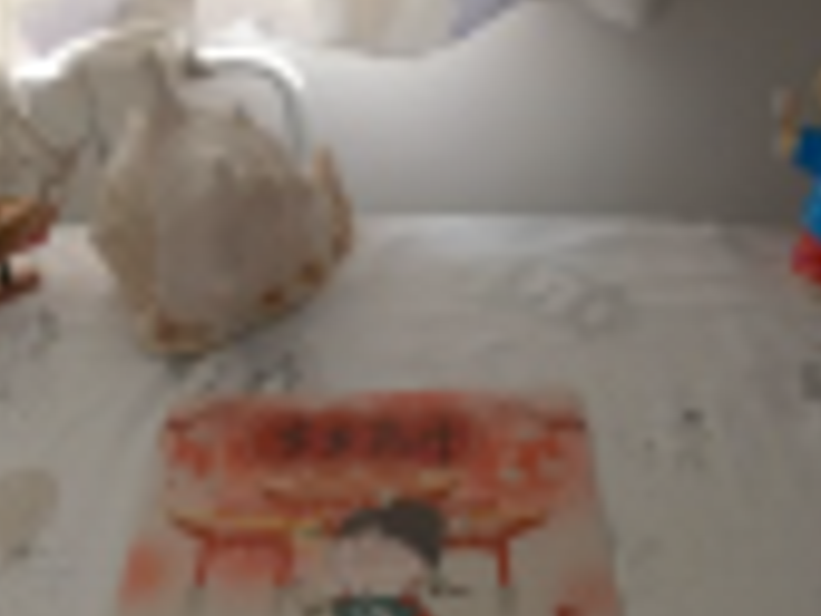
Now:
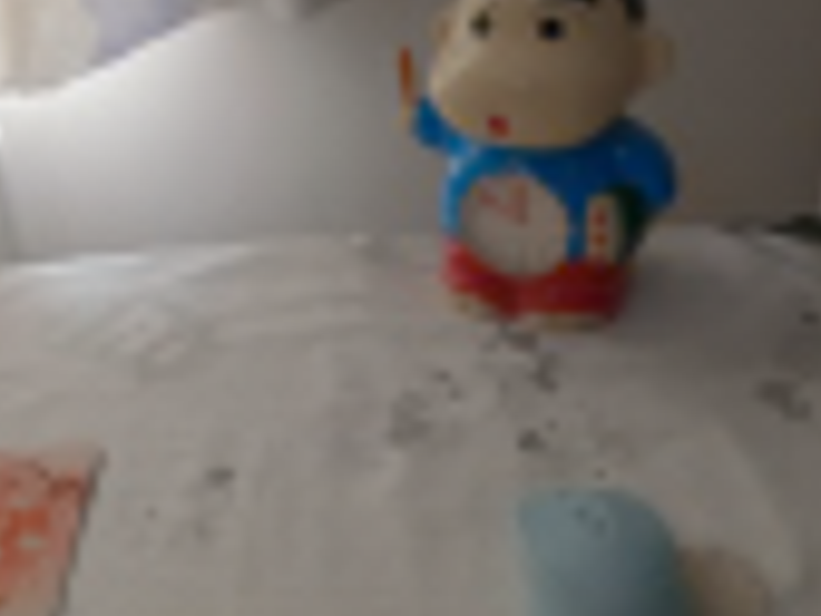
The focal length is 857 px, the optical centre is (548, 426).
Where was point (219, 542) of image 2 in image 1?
[715, 467]
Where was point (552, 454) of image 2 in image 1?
out of view
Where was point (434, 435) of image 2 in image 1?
out of view
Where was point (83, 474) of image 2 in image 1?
[570, 412]
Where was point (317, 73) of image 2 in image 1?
[614, 65]
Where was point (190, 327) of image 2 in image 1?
[601, 292]
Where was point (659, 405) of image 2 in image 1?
out of view
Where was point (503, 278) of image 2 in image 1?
out of view
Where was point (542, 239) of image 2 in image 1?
out of view
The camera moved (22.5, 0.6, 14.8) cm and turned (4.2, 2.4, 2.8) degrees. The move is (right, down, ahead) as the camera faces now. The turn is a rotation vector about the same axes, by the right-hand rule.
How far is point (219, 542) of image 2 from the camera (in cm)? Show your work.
Same point in image 1: (715, 467)
Lens distortion: too large to triangulate
Depth by eye ≈ 35.8 cm
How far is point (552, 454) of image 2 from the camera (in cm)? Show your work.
Same point in image 1: out of view, so can't triangulate
Depth by eye ≈ 41.0 cm
